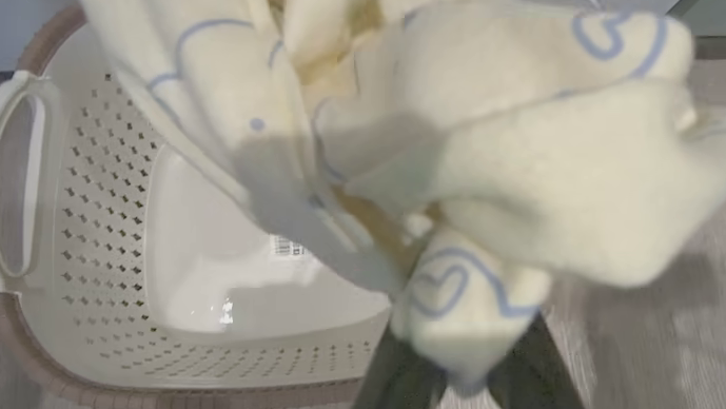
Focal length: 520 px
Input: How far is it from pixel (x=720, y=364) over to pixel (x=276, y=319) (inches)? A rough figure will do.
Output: About 16 in
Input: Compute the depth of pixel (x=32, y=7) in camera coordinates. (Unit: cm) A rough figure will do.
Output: About 32 cm
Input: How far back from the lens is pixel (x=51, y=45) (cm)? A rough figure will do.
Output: About 32 cm
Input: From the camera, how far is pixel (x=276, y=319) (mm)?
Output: About 433 mm
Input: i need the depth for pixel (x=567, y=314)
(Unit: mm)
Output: About 457 mm
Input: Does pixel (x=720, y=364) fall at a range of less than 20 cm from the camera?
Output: Nope
